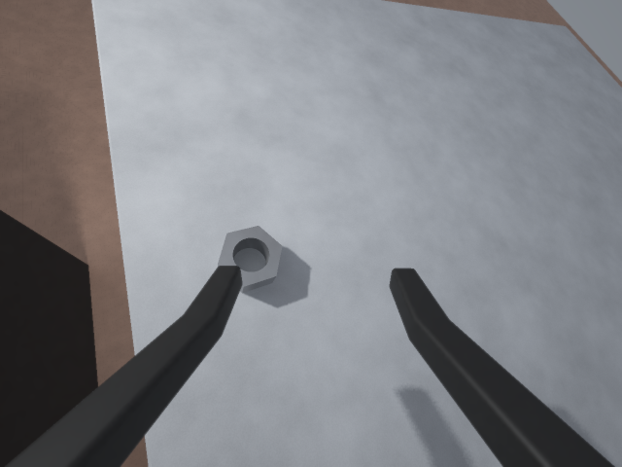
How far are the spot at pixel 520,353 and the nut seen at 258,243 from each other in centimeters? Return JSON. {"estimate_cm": 24.1}
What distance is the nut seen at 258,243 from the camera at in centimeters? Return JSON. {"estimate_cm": 19.3}
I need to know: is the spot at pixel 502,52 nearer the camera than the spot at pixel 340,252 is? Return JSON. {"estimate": false}
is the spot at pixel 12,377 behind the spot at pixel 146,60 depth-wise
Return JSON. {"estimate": true}
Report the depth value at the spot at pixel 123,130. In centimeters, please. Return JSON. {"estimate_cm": 21.3}
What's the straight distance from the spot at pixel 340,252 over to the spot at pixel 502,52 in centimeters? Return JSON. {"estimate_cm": 50.6}
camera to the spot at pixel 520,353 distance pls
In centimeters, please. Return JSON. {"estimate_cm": 23.1}
